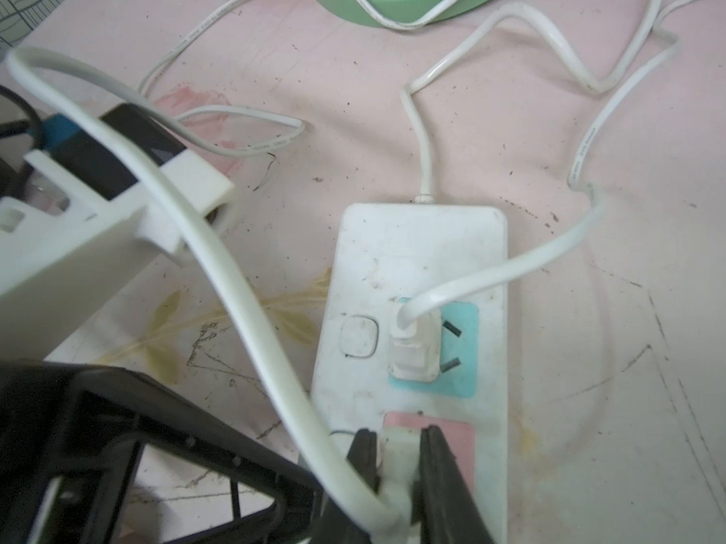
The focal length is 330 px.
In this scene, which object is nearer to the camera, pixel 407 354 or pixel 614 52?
pixel 407 354

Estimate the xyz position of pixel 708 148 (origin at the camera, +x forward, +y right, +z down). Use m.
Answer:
(0.155, 0.185, -0.062)

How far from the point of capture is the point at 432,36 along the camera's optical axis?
0.225 meters

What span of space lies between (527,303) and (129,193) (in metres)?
0.166

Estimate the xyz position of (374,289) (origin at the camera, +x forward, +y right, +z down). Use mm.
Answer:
(147, 6, 7)

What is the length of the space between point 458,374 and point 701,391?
108 mm

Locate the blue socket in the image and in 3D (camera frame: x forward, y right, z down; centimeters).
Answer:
(462,382), at (12.7, 4.0, 4.0)

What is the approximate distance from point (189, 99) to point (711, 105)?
34.6 cm

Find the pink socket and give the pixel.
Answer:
[458,432]

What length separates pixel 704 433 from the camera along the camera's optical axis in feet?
0.407

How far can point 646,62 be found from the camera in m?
0.176

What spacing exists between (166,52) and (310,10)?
129mm

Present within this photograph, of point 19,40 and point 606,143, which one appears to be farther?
point 19,40

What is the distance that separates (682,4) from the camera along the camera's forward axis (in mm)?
185

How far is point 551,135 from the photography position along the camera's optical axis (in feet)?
0.587

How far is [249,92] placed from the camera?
9.85 inches

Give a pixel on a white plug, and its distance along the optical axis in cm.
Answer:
(394, 482), 7.3 cm

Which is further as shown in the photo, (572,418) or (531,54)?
(531,54)

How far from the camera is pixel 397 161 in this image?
0.199m

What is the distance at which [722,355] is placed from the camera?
0.129m
